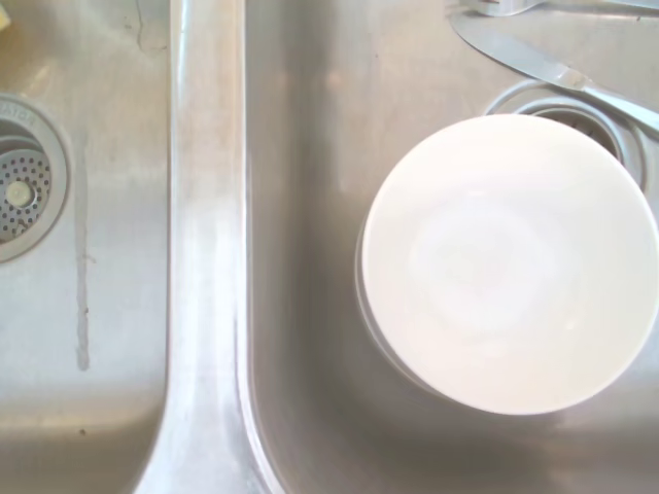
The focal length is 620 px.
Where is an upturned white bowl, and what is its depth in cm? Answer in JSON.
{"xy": [507, 262], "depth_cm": 34.4}
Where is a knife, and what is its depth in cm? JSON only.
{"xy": [546, 70], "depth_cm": 41.5}
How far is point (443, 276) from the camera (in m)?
0.34
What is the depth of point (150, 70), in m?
0.41
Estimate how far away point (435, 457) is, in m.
0.39
